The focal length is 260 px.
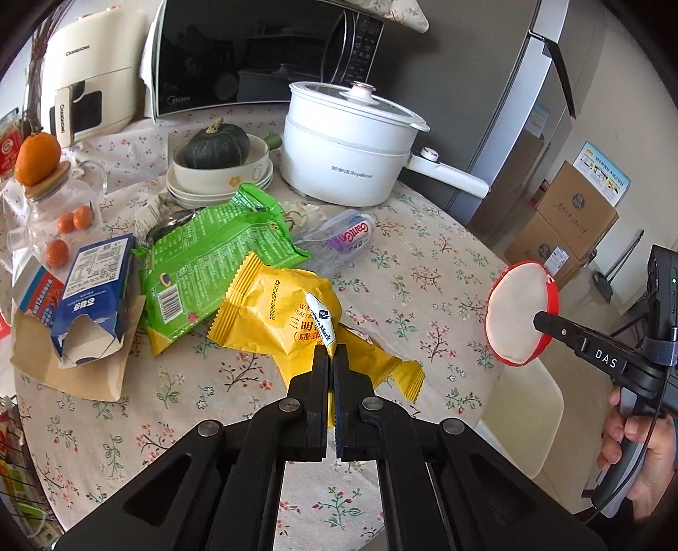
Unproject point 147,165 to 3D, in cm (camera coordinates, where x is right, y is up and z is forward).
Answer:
(-34.8, 22.8, 36.0)

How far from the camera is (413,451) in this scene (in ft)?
0.183

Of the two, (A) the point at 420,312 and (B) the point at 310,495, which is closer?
(B) the point at 310,495

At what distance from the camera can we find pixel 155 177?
1.275 ft

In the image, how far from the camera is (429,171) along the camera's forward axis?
437 millimetres

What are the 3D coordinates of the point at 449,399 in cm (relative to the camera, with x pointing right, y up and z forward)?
(13.0, -12.4, 24.5)

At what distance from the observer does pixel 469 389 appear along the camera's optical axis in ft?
0.842

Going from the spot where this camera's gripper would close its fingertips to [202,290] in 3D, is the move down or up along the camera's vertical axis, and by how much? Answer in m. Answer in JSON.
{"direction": "up", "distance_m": 0.031}

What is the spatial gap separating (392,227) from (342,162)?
14.2cm

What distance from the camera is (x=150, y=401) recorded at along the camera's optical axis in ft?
0.571

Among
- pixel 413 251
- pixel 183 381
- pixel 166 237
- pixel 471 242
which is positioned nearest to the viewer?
pixel 183 381

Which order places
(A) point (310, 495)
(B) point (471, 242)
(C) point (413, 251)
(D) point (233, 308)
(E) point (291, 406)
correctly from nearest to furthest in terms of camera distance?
(E) point (291, 406) → (D) point (233, 308) → (A) point (310, 495) → (C) point (413, 251) → (B) point (471, 242)

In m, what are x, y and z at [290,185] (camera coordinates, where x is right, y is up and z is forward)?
(-0.070, 0.169, 0.410)

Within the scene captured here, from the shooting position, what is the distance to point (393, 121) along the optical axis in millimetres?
299

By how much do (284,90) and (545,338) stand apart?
57.1cm

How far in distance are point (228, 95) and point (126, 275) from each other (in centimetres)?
35.7

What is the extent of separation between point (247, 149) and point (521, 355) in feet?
1.404

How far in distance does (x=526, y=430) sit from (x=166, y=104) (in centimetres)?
89.4

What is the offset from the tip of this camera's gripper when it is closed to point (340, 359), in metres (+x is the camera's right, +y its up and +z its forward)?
(0.004, 0.005, -0.027)

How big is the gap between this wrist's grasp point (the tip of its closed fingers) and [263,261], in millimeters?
113

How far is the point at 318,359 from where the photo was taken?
104 millimetres

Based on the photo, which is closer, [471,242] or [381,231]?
[381,231]

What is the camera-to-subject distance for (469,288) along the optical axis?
37.2cm

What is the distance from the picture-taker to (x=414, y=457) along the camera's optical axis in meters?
0.054

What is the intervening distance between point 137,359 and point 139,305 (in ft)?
0.172

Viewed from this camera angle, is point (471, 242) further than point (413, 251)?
Yes

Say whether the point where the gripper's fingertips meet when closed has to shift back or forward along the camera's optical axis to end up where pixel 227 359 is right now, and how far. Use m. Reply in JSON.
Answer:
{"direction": "forward", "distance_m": 0.093}
